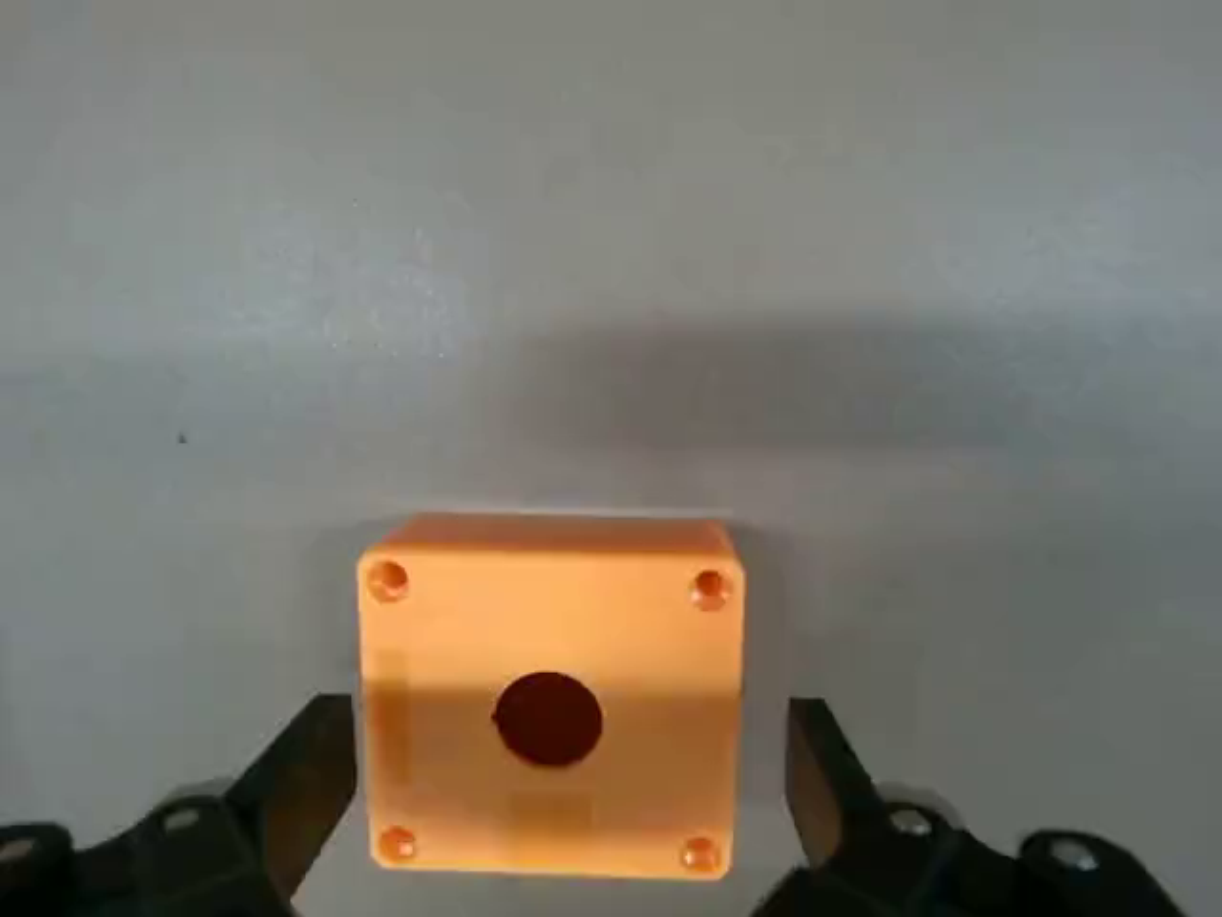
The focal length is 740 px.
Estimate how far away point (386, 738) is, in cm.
15.2
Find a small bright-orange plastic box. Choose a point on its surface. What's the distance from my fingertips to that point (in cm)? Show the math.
Where the fingertips would meet: at (575, 709), depth ≈ 15.6 cm
Small bright-orange plastic box: at (650, 767), depth ≈ 15.2 cm
Ahead = object depth − fingertip depth = 15.2 − 15.6 = -0.4 cm
Right of the fingertips ≈ 1.6 cm
Down from the fingertips ≈ 1.1 cm
Straight-line distance = √(ahead² + right² + down²) = √((-0.4)² + 1.6² + 1.1²) = 2.0 cm
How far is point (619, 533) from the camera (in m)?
0.162
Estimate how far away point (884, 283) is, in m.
0.167
